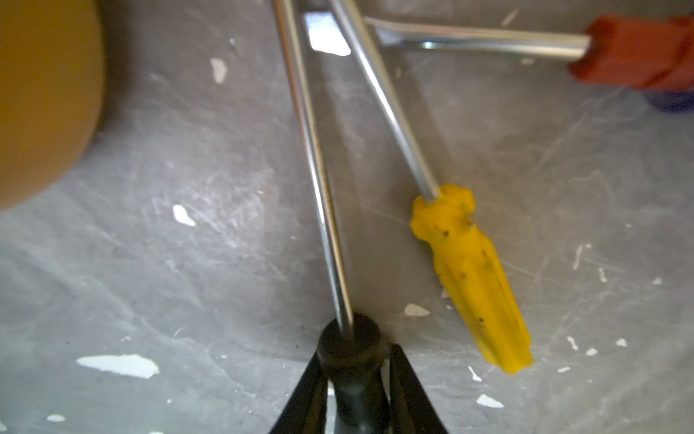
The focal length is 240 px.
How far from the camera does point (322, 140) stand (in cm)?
6.1

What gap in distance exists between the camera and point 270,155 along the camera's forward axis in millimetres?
62

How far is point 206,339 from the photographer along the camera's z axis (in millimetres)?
85

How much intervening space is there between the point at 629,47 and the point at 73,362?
177 mm

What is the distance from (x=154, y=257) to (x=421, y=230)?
0.08m

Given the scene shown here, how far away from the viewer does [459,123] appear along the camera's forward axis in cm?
6.2

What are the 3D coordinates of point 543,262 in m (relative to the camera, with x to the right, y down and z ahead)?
(0.066, 0.014, 0.082)

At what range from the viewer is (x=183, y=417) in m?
0.10

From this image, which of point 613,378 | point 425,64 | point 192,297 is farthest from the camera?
point 613,378

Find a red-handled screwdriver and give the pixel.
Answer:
(638, 52)

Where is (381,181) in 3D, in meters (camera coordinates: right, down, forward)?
(0.009, -0.009, 0.066)

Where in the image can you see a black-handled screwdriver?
(351,347)

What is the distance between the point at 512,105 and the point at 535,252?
46 mm

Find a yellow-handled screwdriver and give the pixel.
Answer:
(469, 271)

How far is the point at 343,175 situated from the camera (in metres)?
0.07

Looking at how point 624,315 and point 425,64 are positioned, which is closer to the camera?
point 425,64

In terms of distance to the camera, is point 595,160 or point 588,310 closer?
point 595,160

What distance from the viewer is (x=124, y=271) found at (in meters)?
0.07

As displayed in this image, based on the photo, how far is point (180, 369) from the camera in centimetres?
9.1

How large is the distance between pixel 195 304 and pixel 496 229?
0.322 feet
